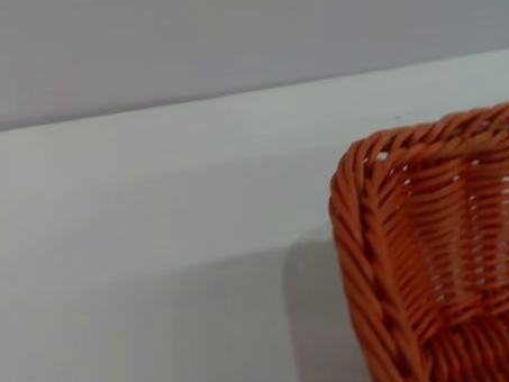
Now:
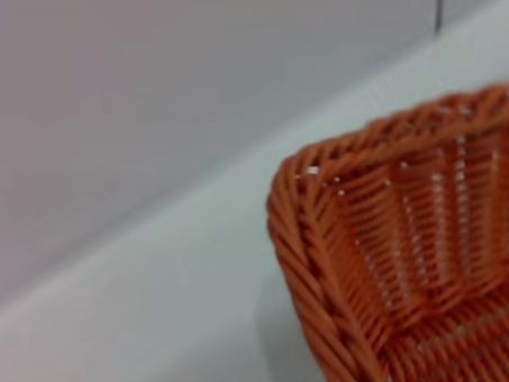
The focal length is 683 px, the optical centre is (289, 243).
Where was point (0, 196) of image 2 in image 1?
[117, 39]
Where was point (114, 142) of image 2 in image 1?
[238, 27]
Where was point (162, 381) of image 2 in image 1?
[206, 268]
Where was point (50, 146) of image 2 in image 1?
[180, 7]
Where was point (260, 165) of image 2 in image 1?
[361, 106]
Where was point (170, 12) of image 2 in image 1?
out of view
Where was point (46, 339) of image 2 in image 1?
[108, 195]
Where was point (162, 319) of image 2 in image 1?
[223, 214]
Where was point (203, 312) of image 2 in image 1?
[265, 221]
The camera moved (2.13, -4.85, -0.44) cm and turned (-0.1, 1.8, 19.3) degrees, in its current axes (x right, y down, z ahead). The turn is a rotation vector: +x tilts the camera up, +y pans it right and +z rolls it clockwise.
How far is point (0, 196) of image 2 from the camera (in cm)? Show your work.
In image 1: (117, 39)
Lens distortion: small
Without the rotation = (117, 39) rotated by (0.1, -1.8, -19.3) degrees = (35, 108)
Disparity in y = 108 - 196 = -88 px
Pixels from centre = 108 - 243 = -135 px
Depth = (focal length * move down - pixels from centre * move ahead) / disparity = (683 * (-4.85) - (-135) * (-0.44)) / (-88) = (-3312.55 - 59.4) / (-88) = -3371.95 / (-88) = 38.3 cm
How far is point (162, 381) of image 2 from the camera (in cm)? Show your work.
In image 1: (206, 268)
Lens distortion: small
Without the rotation = (206, 268) rotated by (0.1, -1.8, -19.3) degrees = (197, 297)
Disparity in y = 297 - 381 = -84 px
Pixels from centre = 297 - 243 = 54 px
Depth = (focal length * move down - pixels from centre * move ahead) / disparity = (683 * (-4.85) - 54 * (-0.44)) / (-84) = (-3312.55 - (-23.76)) / (-84) = -3288.79 / (-84) = 39.2 cm
